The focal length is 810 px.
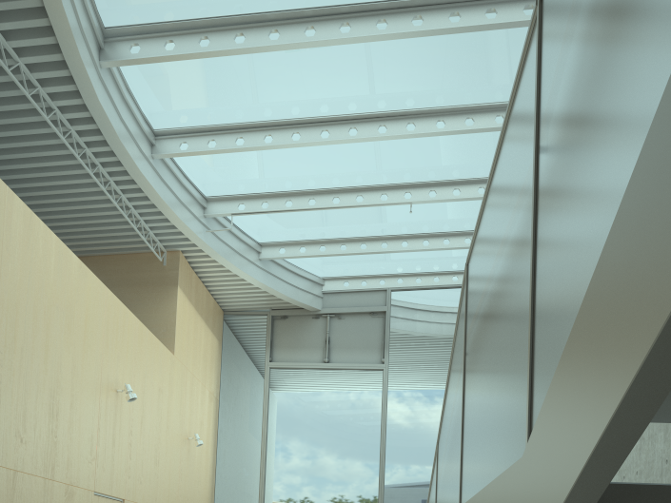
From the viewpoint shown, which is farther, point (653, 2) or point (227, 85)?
point (227, 85)

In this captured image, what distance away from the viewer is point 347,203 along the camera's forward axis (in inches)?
429

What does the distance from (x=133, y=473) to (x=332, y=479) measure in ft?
16.0

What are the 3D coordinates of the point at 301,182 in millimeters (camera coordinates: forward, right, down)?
(10704, -428, -796)

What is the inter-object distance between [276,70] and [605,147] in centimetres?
741

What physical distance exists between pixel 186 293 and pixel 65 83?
14.5 feet

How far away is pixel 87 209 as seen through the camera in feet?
33.0

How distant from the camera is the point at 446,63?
852 centimetres

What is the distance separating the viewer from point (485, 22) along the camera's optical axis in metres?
7.65

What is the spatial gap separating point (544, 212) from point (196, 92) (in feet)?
24.2

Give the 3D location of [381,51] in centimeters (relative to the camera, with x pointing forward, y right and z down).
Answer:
(830, 40, -171)

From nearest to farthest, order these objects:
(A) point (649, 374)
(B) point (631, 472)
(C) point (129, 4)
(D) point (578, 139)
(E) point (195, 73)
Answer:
(A) point (649, 374)
(D) point (578, 139)
(B) point (631, 472)
(C) point (129, 4)
(E) point (195, 73)

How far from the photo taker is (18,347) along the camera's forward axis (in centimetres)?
624

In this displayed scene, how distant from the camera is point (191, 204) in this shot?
10589 mm

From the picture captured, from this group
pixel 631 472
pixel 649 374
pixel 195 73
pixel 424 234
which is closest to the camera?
pixel 649 374

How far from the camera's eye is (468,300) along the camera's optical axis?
3282 millimetres

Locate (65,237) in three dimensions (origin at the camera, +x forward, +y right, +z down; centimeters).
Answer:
(1071, -343, -18)

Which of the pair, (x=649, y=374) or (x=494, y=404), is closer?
(x=649, y=374)

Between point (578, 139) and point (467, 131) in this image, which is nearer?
point (578, 139)

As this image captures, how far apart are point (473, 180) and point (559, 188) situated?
369 inches

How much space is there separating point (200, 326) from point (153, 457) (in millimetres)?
3051

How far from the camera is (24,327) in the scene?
20.9 feet

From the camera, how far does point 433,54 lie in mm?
8388
